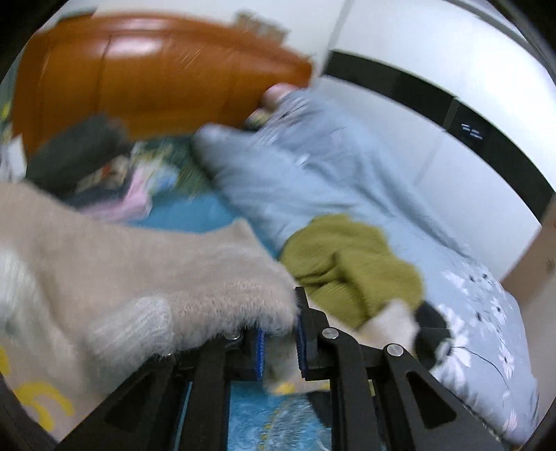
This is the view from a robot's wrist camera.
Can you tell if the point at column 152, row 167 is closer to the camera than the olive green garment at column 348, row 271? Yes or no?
no
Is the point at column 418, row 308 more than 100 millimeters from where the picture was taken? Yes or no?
yes
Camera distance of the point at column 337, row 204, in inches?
I'd say 22.0 inches.
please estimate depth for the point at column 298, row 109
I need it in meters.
I'd say 0.835 meters.
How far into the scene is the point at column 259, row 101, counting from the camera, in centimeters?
That's 103.9 centimeters.
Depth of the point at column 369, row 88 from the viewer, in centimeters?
Close to 115.9 centimeters.
